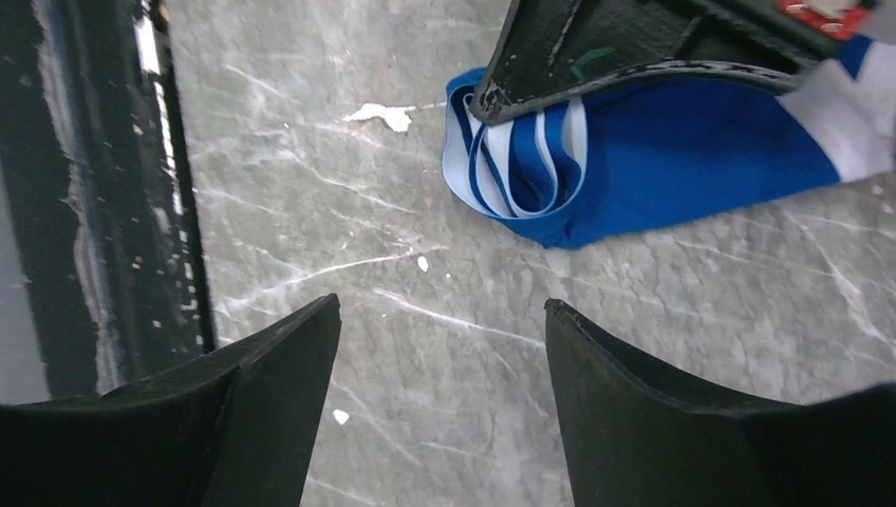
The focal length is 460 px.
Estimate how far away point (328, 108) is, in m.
0.253
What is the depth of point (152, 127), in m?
0.269
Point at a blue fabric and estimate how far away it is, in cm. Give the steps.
Position in the image: (701, 150)
Edge pixels: (469, 155), (837, 173)
Size in the image = sqrt((837 - 469)^2 + (173 - 155)^2) = 368 px
Physical size ≈ 16.3 cm
Depth = focal length * physical size / size in the image = 460 * 16.3 / 368 = 20.4 cm
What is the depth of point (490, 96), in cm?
20.0
